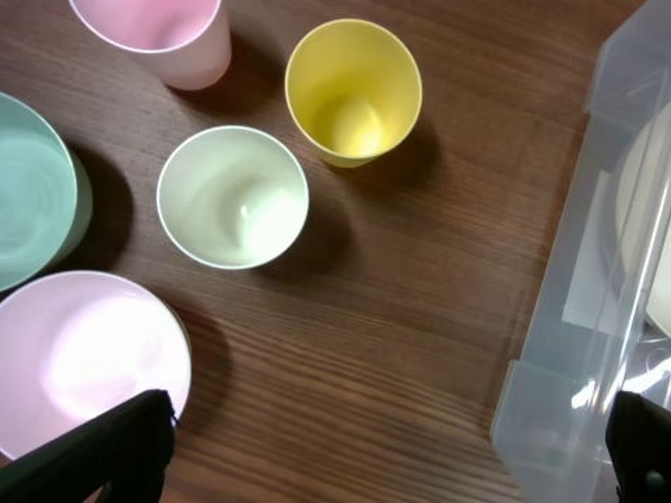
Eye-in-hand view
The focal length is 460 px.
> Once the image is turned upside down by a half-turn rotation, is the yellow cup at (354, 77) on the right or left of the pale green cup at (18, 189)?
Left.
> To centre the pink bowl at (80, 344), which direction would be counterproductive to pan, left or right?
Right.
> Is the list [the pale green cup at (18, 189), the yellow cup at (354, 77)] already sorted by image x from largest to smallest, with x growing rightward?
No.
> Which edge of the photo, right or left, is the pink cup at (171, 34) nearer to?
Left.
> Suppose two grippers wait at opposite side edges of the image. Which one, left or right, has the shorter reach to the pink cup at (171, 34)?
Left.
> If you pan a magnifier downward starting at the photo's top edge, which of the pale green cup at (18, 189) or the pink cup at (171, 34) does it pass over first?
The pink cup.
